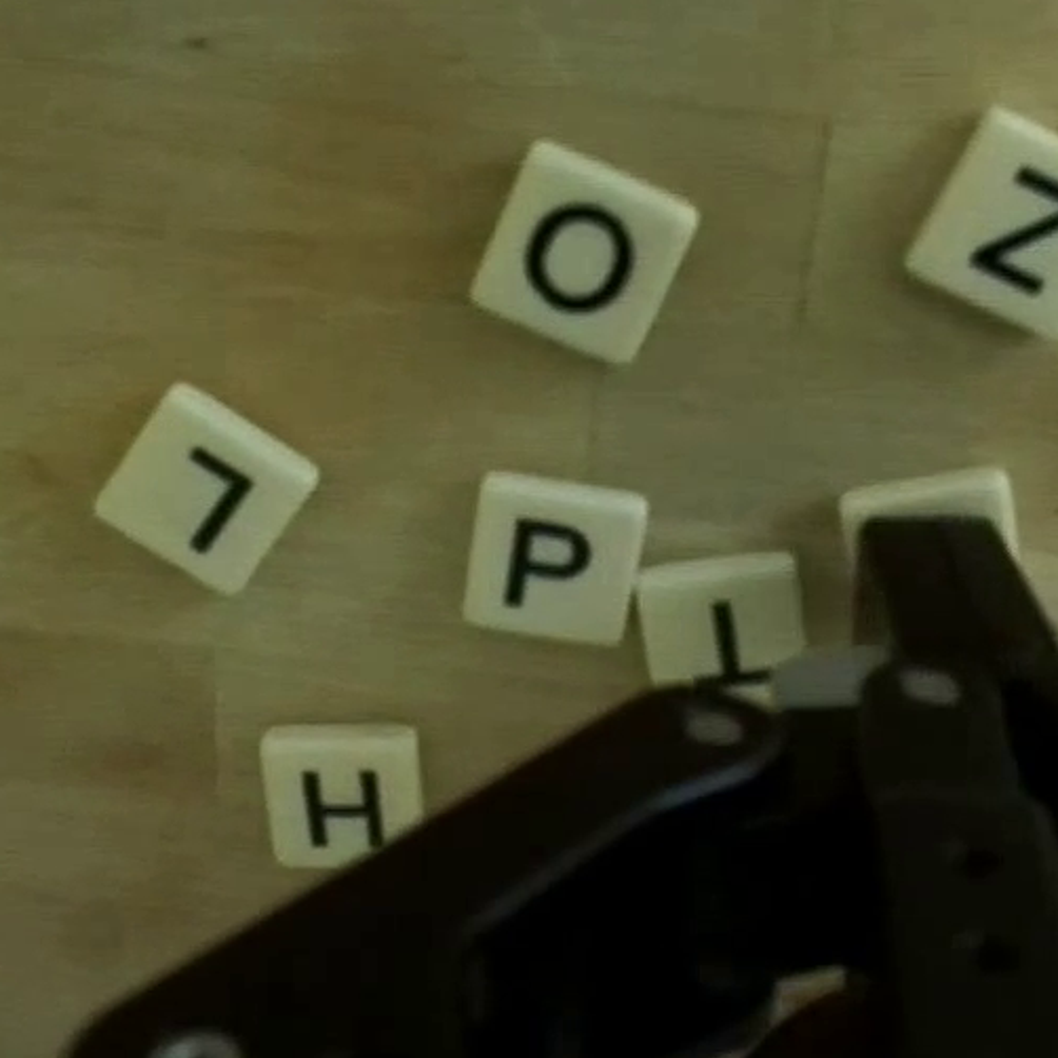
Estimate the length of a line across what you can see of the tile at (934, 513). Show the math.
Real span ~ 1.9 cm
Endpoints: (840, 517), (1014, 510)
Span in the image = sqrt((1014 - 840)**2 + (517 - 510)**2) = 174 px
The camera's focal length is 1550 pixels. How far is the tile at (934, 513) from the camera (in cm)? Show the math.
Depth = focal length * real span / span in the image = 1550 * 1.9 / 174 = 16.9 cm
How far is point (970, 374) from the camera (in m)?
0.167
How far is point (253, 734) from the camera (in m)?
0.188
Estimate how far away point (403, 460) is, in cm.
17.3
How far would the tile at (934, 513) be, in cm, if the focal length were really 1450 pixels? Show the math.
Depth = focal length * real span / span in the image = 1450 * 1.9 / 174 = 15.8 cm
